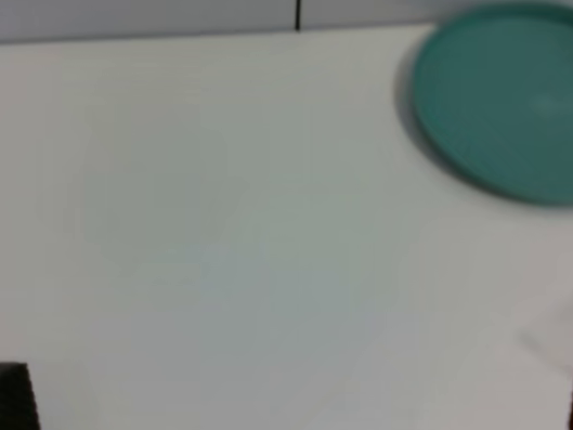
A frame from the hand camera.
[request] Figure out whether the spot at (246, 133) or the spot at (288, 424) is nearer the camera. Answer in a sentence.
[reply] I'd say the spot at (288, 424).
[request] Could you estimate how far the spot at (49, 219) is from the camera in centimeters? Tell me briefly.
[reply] Around 45.2 cm.
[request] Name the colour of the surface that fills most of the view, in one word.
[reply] White
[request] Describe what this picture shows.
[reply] A round, dark green plate-like object sits at the top right of a mostly empty white surface, with dark gripper tips at the lower corners.
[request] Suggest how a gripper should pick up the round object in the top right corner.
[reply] Pinch it by the rim.
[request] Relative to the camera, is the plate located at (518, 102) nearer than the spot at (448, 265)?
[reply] No
